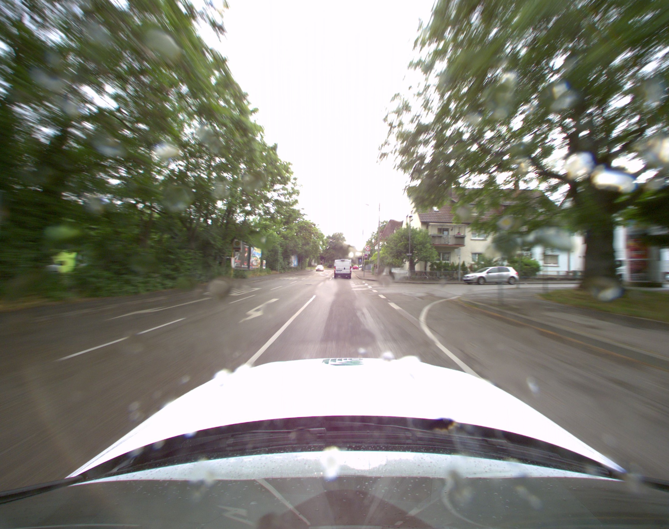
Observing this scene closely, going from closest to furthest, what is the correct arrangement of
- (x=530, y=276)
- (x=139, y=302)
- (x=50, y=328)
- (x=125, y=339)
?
(x=125, y=339), (x=50, y=328), (x=139, y=302), (x=530, y=276)

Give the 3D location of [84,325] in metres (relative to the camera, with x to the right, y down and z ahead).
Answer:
(-6.56, 1.58, 6.44)

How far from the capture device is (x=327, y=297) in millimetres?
12612

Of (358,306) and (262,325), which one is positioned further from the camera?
(358,306)

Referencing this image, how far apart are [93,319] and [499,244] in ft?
41.8

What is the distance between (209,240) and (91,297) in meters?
7.11

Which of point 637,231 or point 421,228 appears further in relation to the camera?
point 421,228

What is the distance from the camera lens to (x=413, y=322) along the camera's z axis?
6.69 meters

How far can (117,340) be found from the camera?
5222 millimetres

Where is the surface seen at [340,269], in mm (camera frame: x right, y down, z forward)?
(179, 772, 28670)

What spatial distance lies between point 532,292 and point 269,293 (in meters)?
14.2

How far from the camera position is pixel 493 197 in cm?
1317

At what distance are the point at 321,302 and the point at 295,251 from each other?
116 ft

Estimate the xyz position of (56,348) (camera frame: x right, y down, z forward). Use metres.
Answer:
(-5.28, 1.57, 4.67)

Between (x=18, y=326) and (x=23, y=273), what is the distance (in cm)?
247

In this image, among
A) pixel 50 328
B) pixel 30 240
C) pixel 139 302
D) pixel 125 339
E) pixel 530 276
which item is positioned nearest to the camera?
pixel 125 339

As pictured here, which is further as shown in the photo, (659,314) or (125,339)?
(659,314)

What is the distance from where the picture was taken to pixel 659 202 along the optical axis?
10575 mm

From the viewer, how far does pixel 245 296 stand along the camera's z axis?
12726 millimetres

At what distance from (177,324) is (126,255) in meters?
10.6

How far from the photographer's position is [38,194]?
7685 millimetres

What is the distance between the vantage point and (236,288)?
1674 cm

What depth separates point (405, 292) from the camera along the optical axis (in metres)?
14.7
